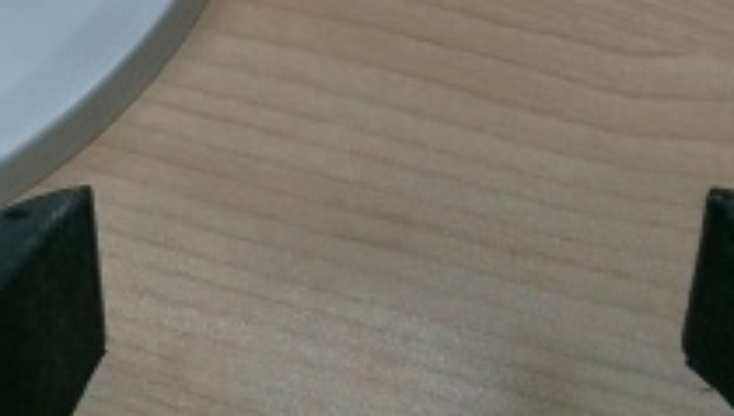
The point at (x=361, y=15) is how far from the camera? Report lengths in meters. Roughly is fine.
0.15m or so.
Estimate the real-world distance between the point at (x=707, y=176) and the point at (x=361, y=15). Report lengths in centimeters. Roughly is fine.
Around 7cm, point to point.
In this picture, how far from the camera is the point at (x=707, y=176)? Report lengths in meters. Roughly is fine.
0.14m or so.
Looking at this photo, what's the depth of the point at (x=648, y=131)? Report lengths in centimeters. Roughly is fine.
14cm from the camera.
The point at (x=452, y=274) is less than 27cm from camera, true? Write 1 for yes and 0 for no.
1
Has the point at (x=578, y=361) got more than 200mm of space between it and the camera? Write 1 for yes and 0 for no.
0
